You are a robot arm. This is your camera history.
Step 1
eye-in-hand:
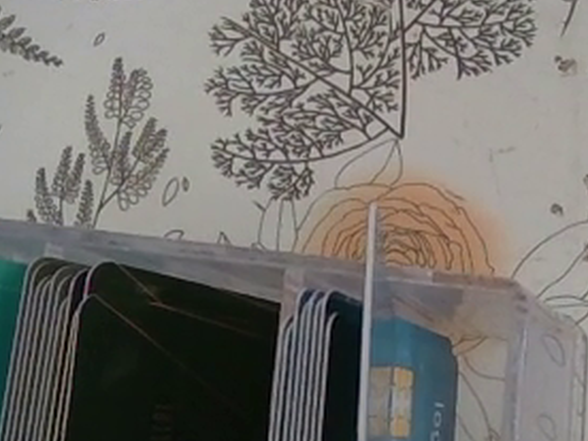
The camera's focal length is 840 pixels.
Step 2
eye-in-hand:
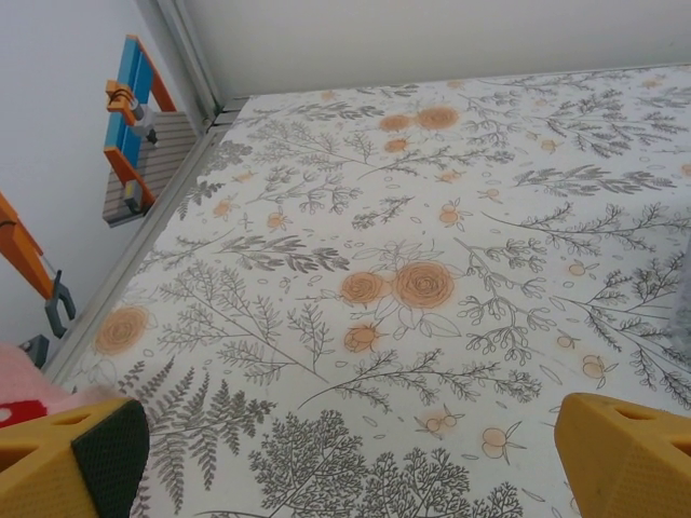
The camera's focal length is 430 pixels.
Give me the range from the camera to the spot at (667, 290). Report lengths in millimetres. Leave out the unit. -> 249
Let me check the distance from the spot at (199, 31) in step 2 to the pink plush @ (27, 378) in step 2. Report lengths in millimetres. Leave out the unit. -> 473
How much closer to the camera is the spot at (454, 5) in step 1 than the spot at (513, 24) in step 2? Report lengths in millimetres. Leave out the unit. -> 270
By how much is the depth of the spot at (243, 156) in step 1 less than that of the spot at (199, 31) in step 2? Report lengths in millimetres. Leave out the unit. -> 356
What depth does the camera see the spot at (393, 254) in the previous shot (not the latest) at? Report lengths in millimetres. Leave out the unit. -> 170
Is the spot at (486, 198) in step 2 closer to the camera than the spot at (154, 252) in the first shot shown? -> nope
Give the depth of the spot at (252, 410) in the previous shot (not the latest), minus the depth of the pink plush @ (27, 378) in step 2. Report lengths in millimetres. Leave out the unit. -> -95
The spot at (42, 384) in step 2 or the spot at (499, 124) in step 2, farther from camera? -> spot at (499, 124) in step 2
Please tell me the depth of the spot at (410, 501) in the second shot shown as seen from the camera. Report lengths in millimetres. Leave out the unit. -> 202
